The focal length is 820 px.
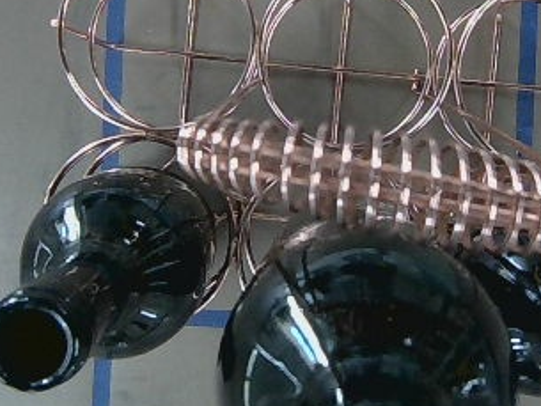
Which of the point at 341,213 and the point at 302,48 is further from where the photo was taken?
the point at 302,48

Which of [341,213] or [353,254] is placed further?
[353,254]

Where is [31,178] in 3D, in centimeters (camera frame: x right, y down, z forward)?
(-13.7, -1.5, 48.0)

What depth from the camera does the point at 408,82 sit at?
463mm

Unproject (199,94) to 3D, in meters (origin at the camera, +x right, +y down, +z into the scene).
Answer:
(-0.041, -0.062, 0.471)

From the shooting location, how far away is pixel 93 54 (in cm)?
47.0

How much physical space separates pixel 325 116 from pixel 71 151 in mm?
147

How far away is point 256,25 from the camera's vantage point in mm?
455

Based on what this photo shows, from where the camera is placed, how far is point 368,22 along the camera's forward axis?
46.1cm

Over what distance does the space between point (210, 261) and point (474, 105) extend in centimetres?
20.9

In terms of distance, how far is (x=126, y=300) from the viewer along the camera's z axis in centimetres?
28.3

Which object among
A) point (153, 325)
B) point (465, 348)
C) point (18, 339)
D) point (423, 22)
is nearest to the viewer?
point (465, 348)

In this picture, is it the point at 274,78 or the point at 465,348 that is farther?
the point at 274,78

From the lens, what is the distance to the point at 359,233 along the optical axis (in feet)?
0.68

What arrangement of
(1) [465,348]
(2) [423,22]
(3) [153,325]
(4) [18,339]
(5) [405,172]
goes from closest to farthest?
(5) [405,172] < (1) [465,348] < (4) [18,339] < (3) [153,325] < (2) [423,22]

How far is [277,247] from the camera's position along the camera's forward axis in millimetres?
221

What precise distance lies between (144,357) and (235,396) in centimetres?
29.7

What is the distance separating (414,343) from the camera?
7.07 inches

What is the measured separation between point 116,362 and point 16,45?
19.1 centimetres

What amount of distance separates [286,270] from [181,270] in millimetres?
113

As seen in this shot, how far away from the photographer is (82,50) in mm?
471

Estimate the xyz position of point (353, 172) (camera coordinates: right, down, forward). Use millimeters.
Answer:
(16, -6, 154)

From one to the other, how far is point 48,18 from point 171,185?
19.2cm
